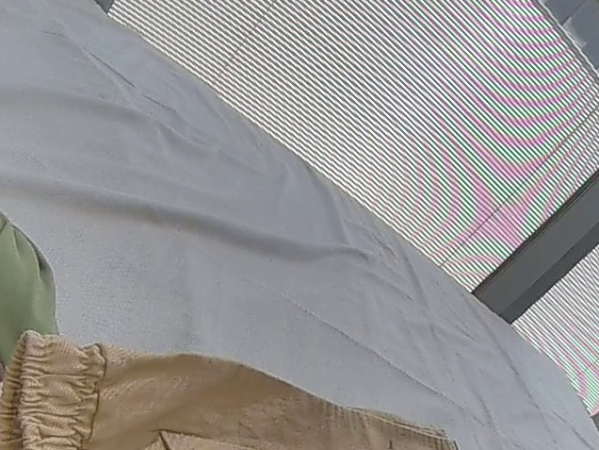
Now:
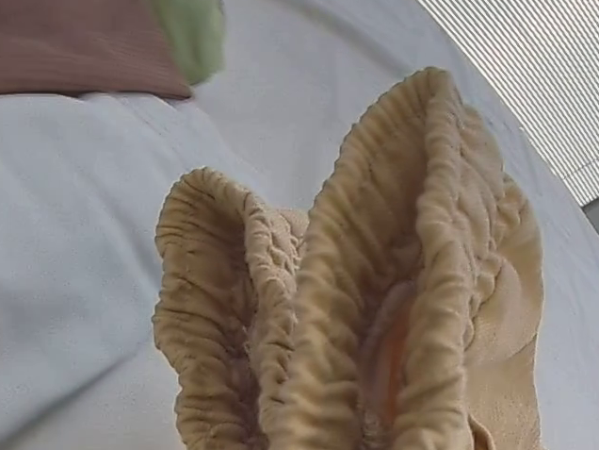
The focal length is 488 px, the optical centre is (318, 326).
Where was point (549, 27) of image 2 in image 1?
[413, 124]
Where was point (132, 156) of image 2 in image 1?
out of view
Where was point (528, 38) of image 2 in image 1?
[395, 138]
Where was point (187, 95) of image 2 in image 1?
hidden
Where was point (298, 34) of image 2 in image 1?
[147, 242]
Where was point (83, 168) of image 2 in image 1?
out of view
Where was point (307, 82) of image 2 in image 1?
[162, 298]
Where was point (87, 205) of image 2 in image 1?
out of view
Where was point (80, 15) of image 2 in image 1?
out of view
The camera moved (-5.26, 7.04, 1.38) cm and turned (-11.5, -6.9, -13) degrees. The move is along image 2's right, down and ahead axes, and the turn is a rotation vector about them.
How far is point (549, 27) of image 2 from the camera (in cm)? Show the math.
Same point in image 1: (413, 124)
Lens distortion: too large to triangulate
Depth by eye ≈ 101.1 cm
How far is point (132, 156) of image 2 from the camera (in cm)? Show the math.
Same point in image 1: out of view, so can't triangulate
Depth by eye ≈ 16.2 cm
